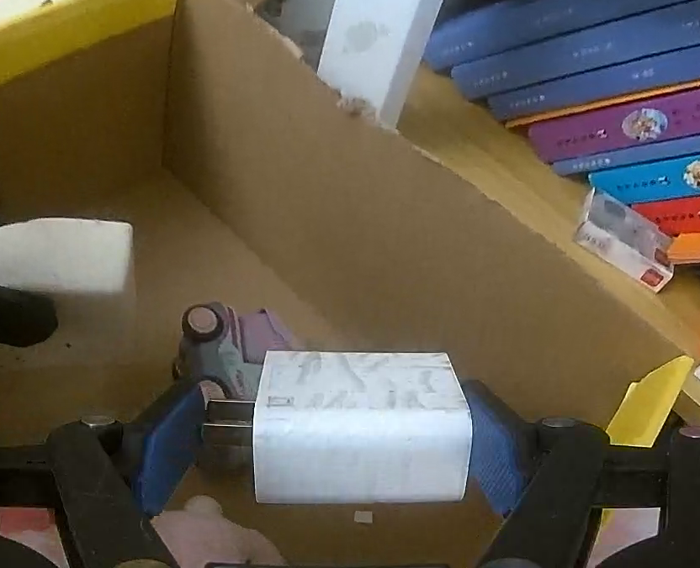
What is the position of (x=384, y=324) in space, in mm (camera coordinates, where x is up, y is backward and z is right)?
(-17, -255, 14)

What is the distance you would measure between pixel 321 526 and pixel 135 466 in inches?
5.93

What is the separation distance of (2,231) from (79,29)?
3.52 inches

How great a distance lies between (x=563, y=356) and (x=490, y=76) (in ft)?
0.607

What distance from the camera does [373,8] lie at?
240mm

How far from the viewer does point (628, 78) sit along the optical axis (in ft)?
0.900

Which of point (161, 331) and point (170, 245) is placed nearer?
point (161, 331)

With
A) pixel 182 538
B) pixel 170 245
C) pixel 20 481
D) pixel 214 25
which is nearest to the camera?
pixel 20 481

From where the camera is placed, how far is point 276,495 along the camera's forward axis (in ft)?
0.427

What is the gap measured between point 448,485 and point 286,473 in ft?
0.115

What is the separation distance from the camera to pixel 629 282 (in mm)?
293

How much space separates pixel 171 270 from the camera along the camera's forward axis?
279 mm

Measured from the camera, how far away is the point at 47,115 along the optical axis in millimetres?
224

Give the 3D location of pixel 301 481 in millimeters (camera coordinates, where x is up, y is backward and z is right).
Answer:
(-42, -130, -10)

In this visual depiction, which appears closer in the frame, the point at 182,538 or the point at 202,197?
the point at 182,538

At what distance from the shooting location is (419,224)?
0.212 meters

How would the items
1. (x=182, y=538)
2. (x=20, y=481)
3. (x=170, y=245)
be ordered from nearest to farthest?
(x=20, y=481) → (x=182, y=538) → (x=170, y=245)

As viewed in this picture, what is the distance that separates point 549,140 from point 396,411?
234 millimetres

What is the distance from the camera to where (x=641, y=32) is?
258mm

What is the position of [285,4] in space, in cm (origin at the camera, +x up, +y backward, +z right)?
(15.7, -32.8, -3.6)

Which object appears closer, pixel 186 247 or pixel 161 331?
pixel 161 331

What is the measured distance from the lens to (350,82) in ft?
0.885

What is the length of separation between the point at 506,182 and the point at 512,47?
0.240 feet
